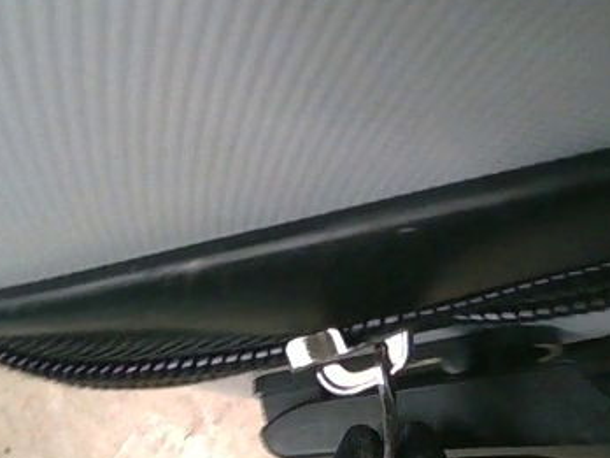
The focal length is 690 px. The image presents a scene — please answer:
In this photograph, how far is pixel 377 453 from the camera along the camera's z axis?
3.22 inches

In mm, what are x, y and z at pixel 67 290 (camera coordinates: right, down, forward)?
(-26, 7, 79)

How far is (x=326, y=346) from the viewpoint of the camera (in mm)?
91

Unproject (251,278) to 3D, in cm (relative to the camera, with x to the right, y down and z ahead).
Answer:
(-0.6, 0.5, 7.4)

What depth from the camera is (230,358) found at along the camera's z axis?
0.315ft

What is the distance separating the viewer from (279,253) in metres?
0.071

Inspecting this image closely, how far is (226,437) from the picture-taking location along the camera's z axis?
190 mm

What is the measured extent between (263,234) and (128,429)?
15.0 centimetres

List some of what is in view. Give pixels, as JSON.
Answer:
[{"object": "zipper track", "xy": [607, 279]}]

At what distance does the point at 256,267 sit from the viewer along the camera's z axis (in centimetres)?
7.3

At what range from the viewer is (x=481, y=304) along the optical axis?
3.20 inches

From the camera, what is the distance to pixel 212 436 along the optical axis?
19.2 cm
